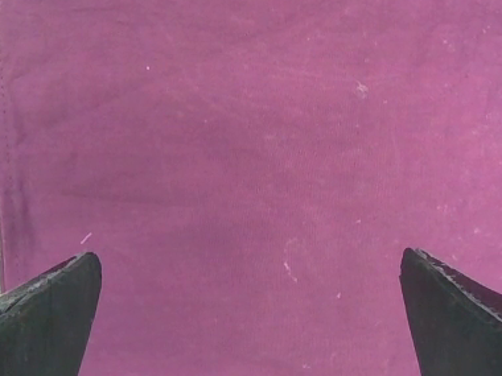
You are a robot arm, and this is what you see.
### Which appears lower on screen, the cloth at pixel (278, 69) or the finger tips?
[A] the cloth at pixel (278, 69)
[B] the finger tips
[B]

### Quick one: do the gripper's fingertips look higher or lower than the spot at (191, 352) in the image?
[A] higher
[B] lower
[A]

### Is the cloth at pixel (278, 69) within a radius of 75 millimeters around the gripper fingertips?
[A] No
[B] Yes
[A]

